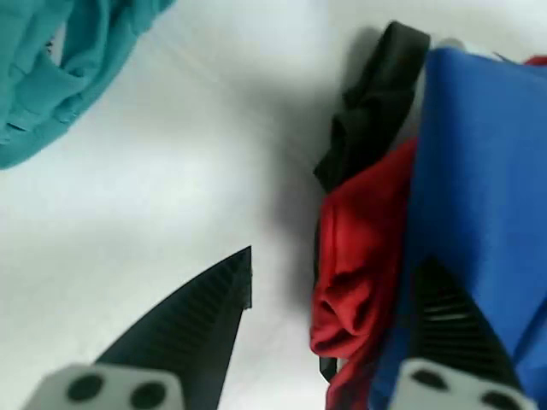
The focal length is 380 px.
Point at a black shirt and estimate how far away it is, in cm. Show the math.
Pixel: (376, 95)
Edge pixels: (325, 191), (417, 30)
Apparent size = sqrt((417 - 325)^2 + (191 - 30)^2) = 185 px
Physical size ≈ 7.7 cm
Distance = focal length * physical size / apparent size = 380 * 7.7 / 185 = 15.8 cm
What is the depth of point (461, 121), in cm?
10.9
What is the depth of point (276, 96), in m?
0.17
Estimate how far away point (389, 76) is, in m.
0.16
